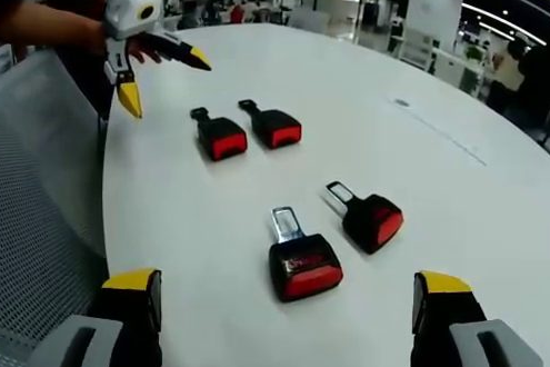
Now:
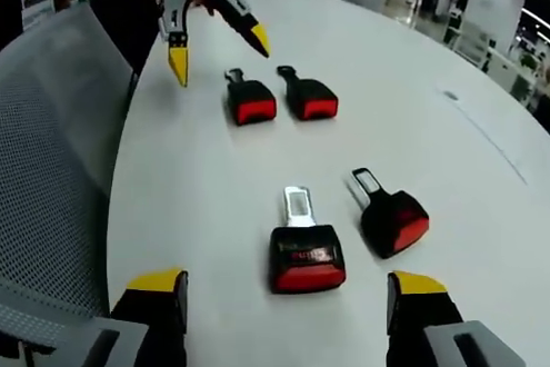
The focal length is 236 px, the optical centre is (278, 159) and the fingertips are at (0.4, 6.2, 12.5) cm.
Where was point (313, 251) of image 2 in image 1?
[311, 258]
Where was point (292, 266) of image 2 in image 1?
[295, 273]
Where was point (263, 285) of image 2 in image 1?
[270, 295]
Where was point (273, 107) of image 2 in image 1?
[244, 140]
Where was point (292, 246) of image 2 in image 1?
[291, 257]
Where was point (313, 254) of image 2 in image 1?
[312, 260]
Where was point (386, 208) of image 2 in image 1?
[363, 212]
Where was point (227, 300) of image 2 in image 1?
[240, 316]
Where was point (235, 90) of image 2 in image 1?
[205, 129]
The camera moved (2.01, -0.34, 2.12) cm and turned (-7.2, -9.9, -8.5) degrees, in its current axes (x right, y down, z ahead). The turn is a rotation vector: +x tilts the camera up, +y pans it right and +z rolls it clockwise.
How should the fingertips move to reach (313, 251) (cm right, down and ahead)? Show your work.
Match in image 1: (311, 258)
Lens distortion: small
Corrected for the turn = (311, 258) rotated by (7.2, 9.9, 8.5) degrees = (338, 234)
Disparity in x = 338 - 313 = 25 px
Pixels from centre = 338 - 278 = 60 px
Depth = (focal length × move right - pixels from centre × move ahead) / disparity = (236 × 2.01 - 60 × 2.12) / 25 = (474.36 - 127.2) / 25 = 347.16 / 25 = 13.9 cm
Right of the camera ≈ 2.2 cm
Down from the camera ≈ 5.8 cm
Offset = (right, down, depth) - fingertips = (2.2, 5.8, 13.9) - (0.4, 6.2, 12.5) = (1.8, -0.4, 1.4) cm
If I closed now, would that point be between the fingertips? maybe
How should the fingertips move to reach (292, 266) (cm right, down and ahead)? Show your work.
Match in image 1: (295, 273)
Lens distortion: small
Corrected for the turn = (295, 273) rotated by (7.2, 9.9, 8.5) degrees = (320, 244)
Disparity in x = 320 - 292 = 28 px
Pixels from centre = 320 - 278 = 42 px
Depth = (focal length × move right - pixels from centre × move ahead) / disparity = (236 × 2.01 - 42 × 2.12) / 28 = (474.36 - 89.04) / 28 = 385.32 / 28 = 13.8 cm
Right of the camera ≈ 0.9 cm
Down from the camera ≈ 6.7 cm
Offset = (right, down, depth) - fingertips = (0.9, 6.7, 13.8) - (0.4, 6.2, 12.5) = (0.5, 0.5, 1.3) cm
If I closed now, would that point be between the fingertips? maybe
